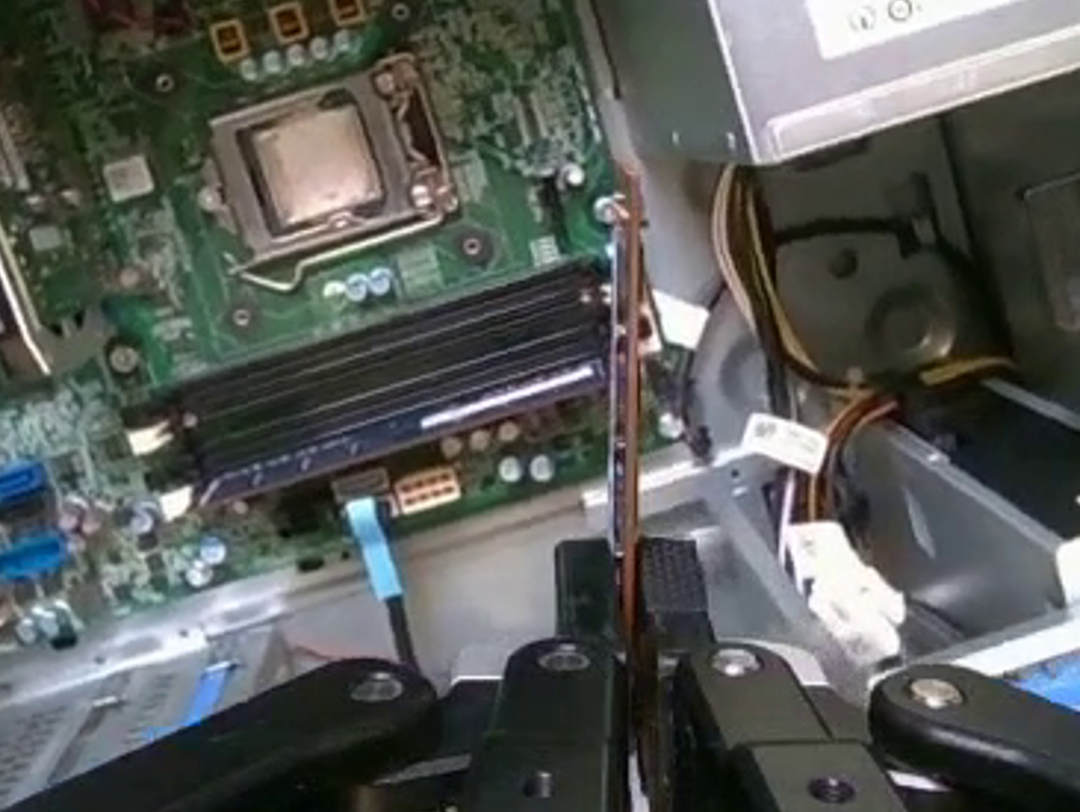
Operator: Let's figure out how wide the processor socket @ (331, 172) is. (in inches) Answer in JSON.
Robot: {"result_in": 2.0}
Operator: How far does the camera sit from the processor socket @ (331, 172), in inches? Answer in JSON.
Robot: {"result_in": 14.0}
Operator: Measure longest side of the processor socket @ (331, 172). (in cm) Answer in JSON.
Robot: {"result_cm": 7.0}
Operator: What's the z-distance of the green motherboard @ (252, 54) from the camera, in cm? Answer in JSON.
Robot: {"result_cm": 35.4}
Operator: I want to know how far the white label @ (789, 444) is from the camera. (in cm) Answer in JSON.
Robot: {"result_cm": 35.2}
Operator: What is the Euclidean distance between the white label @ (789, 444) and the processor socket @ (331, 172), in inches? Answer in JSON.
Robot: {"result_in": 6.3}
